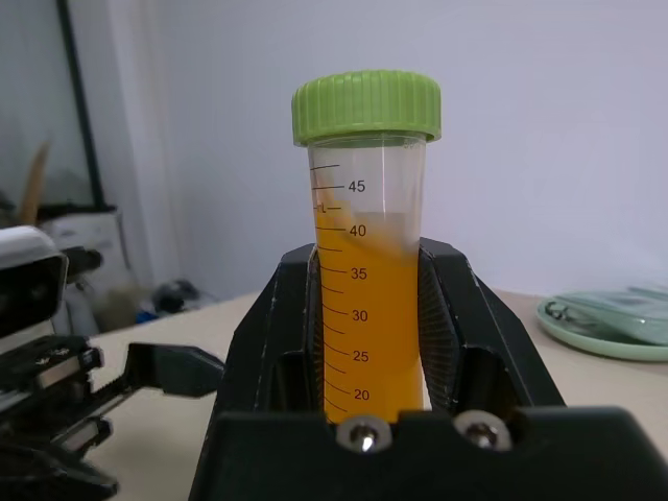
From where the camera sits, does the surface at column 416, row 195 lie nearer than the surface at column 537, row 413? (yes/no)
No.
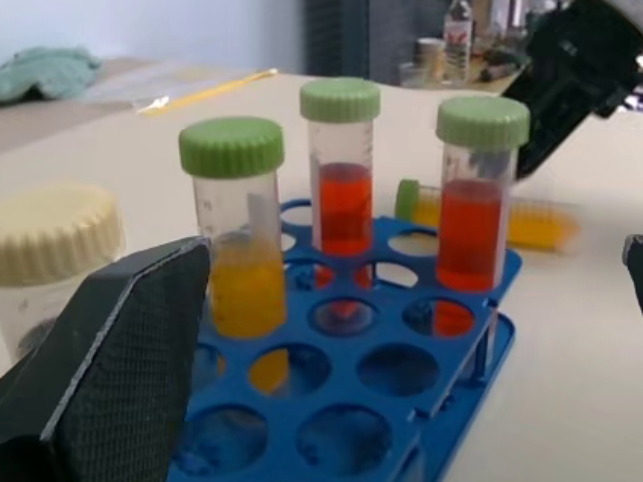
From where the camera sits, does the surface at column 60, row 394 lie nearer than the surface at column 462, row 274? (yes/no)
Yes.
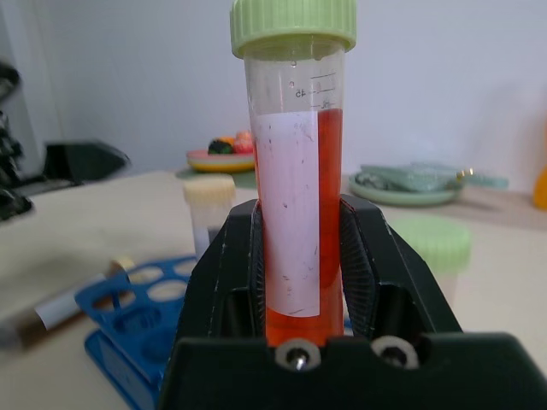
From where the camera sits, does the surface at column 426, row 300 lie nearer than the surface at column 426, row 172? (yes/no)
Yes.
